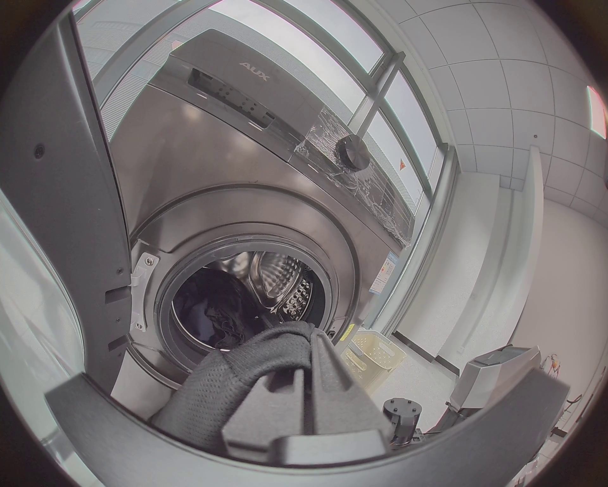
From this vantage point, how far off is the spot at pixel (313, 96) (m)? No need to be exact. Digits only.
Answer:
0.19
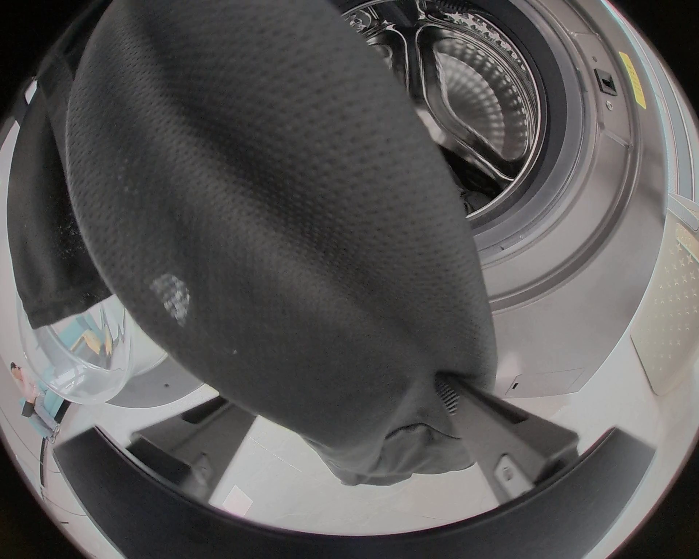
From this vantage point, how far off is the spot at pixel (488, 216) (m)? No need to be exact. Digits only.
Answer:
0.17
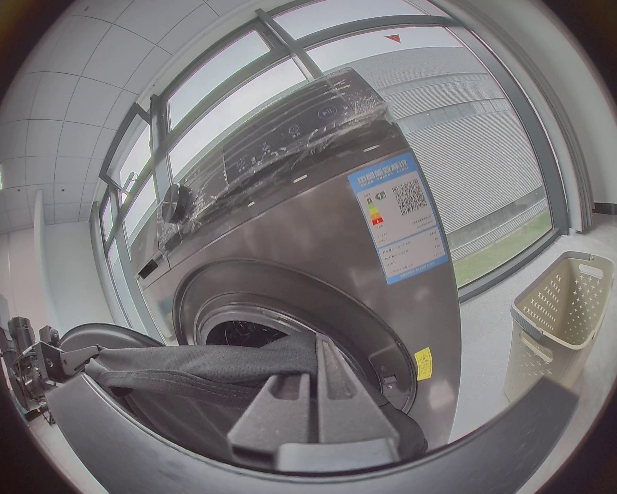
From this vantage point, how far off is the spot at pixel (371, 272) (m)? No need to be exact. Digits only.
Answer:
0.15
